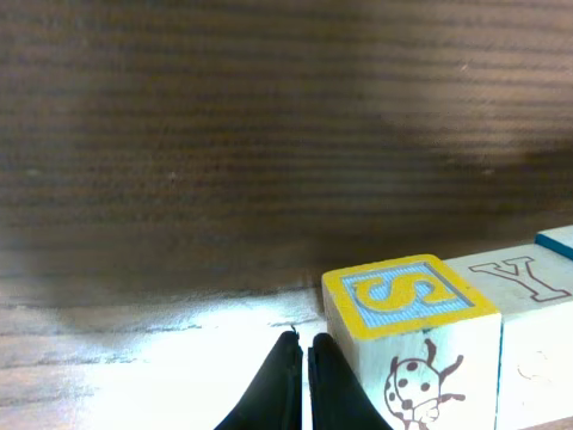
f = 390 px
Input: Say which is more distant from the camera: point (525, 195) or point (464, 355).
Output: Point (525, 195).
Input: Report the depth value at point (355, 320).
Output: Roughly 78 millimetres.
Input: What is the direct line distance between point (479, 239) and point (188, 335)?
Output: Roughly 93 millimetres.
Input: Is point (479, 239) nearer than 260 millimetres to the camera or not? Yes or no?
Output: Yes.
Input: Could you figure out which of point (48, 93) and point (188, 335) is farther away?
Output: Point (188, 335).
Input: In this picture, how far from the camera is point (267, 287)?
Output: Roughly 111 millimetres.
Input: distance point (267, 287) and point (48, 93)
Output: Roughly 71 millimetres.
